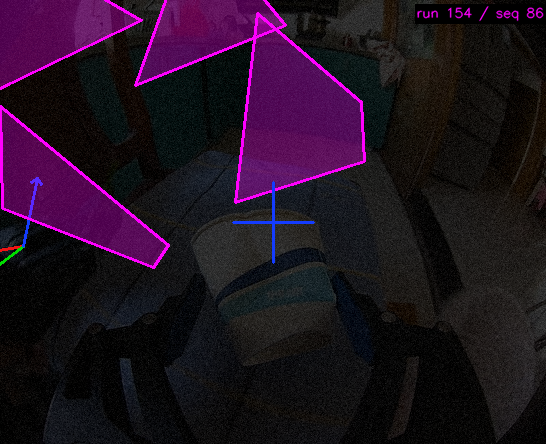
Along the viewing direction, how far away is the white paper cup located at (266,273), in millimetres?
~104 mm
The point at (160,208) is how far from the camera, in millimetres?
~288 mm
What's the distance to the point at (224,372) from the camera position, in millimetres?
~141 mm
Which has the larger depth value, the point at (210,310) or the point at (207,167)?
The point at (207,167)
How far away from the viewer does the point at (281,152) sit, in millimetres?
~1352 mm
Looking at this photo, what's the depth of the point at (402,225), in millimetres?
~906 mm
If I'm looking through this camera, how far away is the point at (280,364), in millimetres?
~147 mm
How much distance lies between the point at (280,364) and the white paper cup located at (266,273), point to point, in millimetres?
~104 mm
